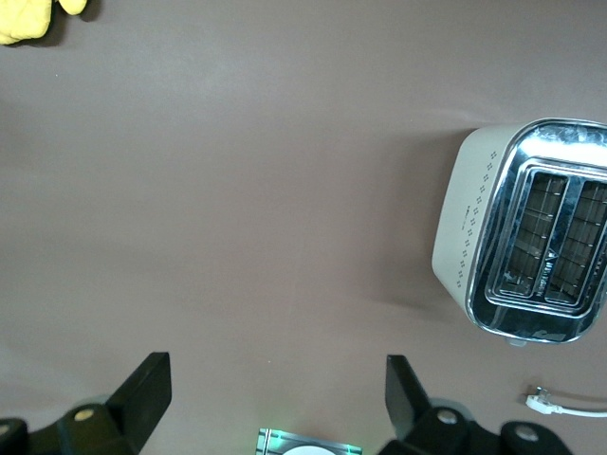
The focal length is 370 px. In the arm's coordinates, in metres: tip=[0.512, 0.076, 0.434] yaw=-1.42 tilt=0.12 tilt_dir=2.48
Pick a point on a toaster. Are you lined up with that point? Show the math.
Toaster: at (519, 253)
Spot straight below the gripper: (319, 213)
Error right in the image ≈ 0.241 m
Error up in the image ≈ -0.025 m
Image right, in the arm's axes = (cos(yaw), sin(yaw)) = (cos(-1.42), sin(-1.42)) = (0.150, -0.989)
Image up, in the arm's axes = (-sin(yaw), cos(yaw)) = (0.989, 0.150)
Move = error right · image right + error up · image up = 0.241 · (0.150, -0.989) + (-0.025) · (0.989, 0.150) = (0.011, -0.242) m
New position = tip + move = (0.512, 0.076) + (0.011, -0.242) = (0.523, -0.166) m
Length of the move = √(0.011² + (-0.242)²) = 0.242 m
Lined up (within 0.02 m)? 0.242 ≥ 0.02, so no
